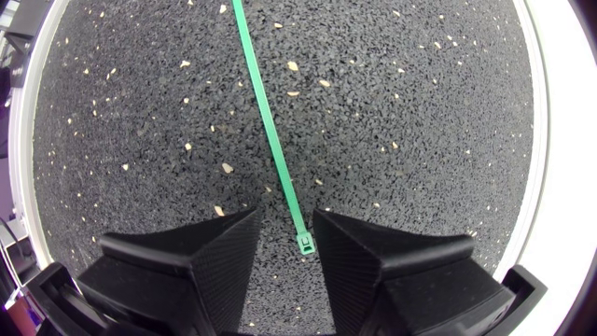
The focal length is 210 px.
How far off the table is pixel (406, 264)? around 3.0 inches
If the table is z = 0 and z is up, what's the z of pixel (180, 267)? around 3.0 inches
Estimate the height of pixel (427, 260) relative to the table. around 3.0 inches
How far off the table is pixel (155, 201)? around 0.0 inches
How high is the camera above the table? around 4.5 inches
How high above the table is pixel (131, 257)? around 3.0 inches
